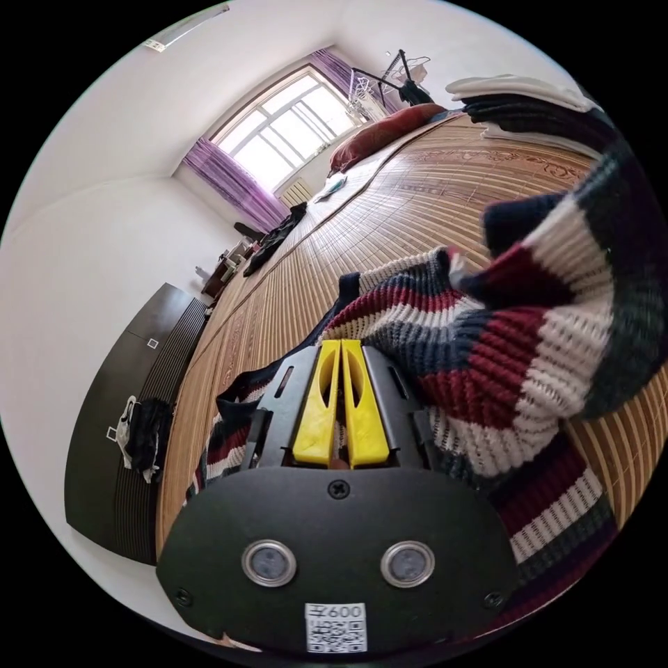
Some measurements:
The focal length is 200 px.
Estimate the camera's range to the surface at (213, 285). Measure in inches. -> around 98.1 inches
The surface at (249, 474) is how far from the camera (inches)? -> around 1.9 inches
What's the z-distance of the surface at (410, 499) from the camera (inches)? -> around 1.7 inches
Camera distance of the surface at (277, 497) (inches)? -> around 1.7 inches
What's the distance to the surface at (404, 483) from the camera position (inches)? -> around 1.8 inches
